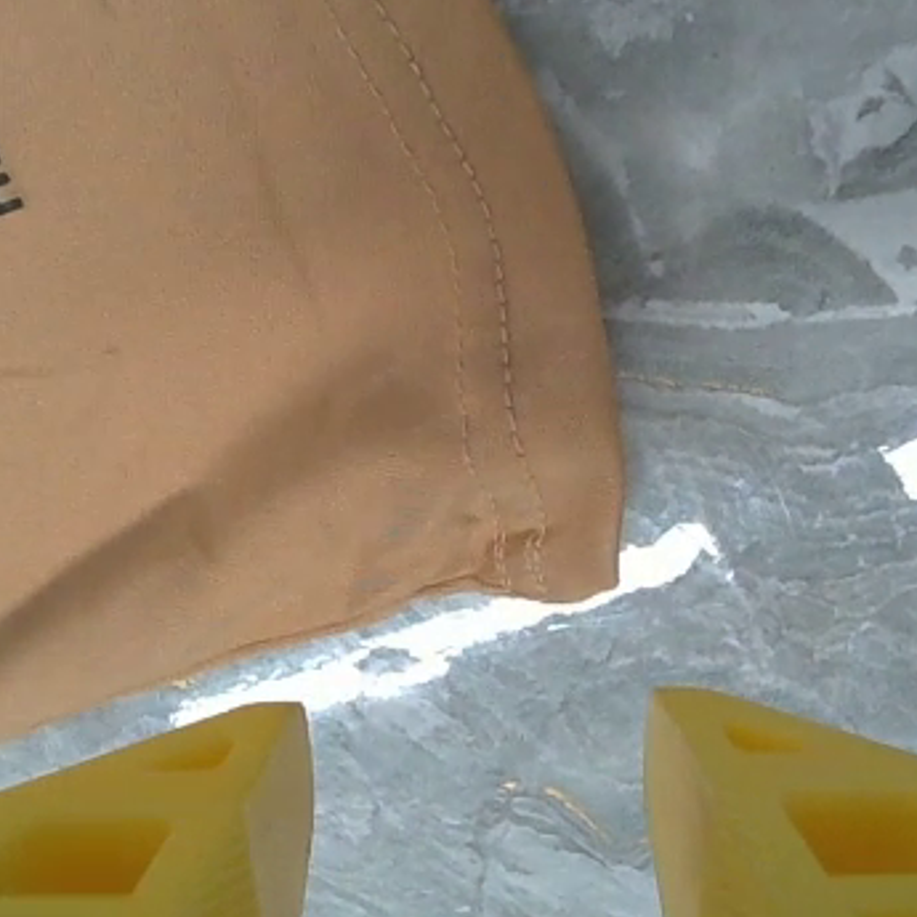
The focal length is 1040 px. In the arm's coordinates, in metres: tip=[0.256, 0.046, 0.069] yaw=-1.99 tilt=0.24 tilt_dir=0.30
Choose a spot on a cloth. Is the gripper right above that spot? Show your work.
Cloth: pixel (104, 304)
Going straight down, the gripper lands at: (537, 497)
Offset right in the image ~ -0.061 m
Offset up in the image ~ 0.027 m
Image right, in the arm's axes = (cos(yaw), sin(yaw)) = (cos(-1.99), sin(-1.99)) = (-0.407, -0.913)
Image up, in the arm's axes = (-sin(yaw), cos(yaw)) = (0.913, -0.407)
Move = offset right * image right + offset up * image up = -0.061 * (-0.407, -0.913) + 0.027 * (0.913, -0.407) = (0.049, 0.045) m
Goal = tip + move = (0.256, 0.046) + (0.049, 0.045) = (0.305, 0.091) m
Length of the move = sqrt(0.049**2 + 0.045**2) = 0.067 m
Lined up (within 0.02 m)? 0.067 >= 0.02, so no
